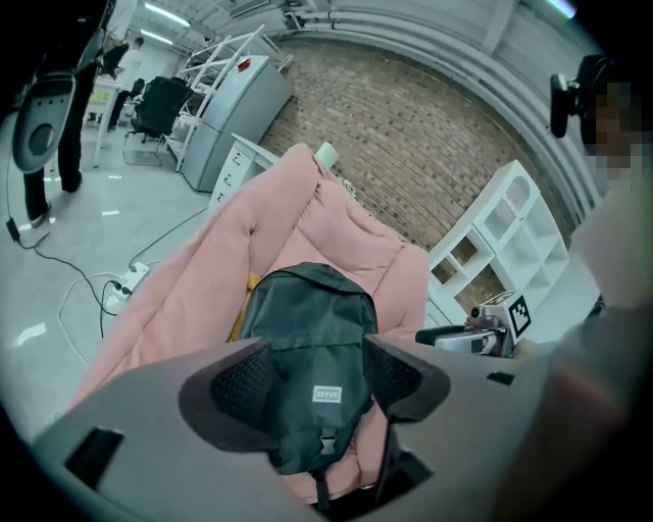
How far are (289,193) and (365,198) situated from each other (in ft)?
3.51

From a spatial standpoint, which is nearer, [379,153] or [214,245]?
[214,245]

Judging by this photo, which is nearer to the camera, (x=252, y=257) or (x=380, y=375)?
(x=380, y=375)

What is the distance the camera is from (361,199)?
1.26 m

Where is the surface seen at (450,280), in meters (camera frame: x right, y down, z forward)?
(0.983, 0.150, 1.008)

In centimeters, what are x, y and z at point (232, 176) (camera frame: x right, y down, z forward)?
(-73.6, -67.5, 102.1)

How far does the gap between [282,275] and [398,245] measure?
1.456ft

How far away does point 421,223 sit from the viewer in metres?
1.13

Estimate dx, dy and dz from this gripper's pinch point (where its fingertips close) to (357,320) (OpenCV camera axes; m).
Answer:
(0.054, 0.059, 0.170)

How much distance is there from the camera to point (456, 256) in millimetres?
1044

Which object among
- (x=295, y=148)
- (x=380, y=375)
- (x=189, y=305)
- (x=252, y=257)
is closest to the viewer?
(x=380, y=375)

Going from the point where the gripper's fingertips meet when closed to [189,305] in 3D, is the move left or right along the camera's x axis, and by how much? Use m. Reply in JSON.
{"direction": "left", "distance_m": 0.194}

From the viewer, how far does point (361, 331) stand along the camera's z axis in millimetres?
270

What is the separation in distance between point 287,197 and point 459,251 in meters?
1.38

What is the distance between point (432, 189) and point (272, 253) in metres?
1.32

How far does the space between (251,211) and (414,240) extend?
127.0cm

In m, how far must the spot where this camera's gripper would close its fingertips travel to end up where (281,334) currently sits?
0.15

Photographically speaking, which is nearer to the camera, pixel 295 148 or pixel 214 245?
pixel 214 245

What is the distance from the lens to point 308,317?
10.14 inches

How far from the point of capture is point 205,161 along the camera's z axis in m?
1.11

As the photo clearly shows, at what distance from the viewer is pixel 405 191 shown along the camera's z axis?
111.8cm

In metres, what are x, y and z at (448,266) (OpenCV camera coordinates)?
(1.040, 0.041, 1.097)

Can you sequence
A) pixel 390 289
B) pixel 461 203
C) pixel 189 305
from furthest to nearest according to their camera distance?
pixel 461 203 > pixel 390 289 > pixel 189 305

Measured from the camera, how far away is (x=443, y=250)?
0.88m

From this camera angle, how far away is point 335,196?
430 millimetres

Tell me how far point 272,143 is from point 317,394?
2.06m

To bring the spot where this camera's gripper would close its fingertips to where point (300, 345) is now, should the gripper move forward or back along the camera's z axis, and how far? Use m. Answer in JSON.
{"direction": "forward", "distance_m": 0.128}
